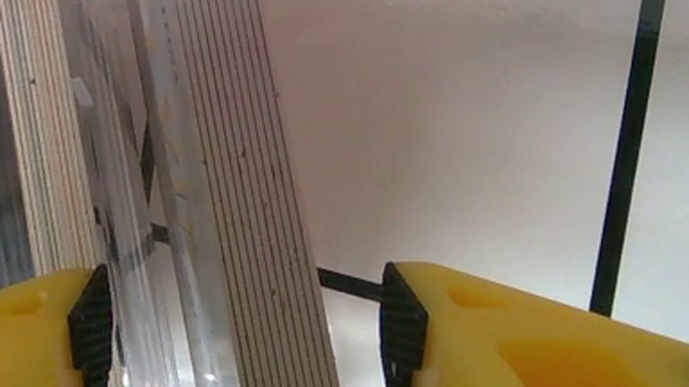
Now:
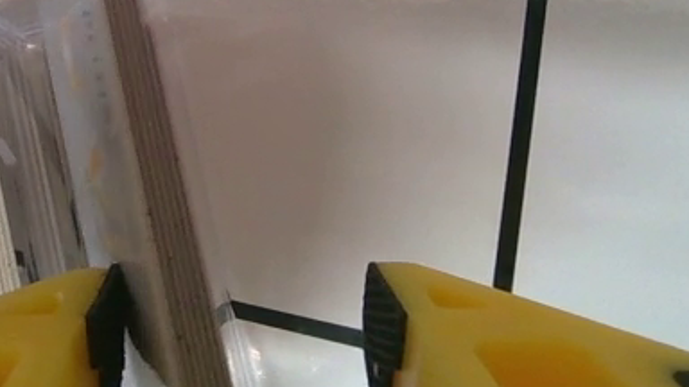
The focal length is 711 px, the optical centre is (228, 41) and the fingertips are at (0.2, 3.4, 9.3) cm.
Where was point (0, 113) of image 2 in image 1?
[77, 56]
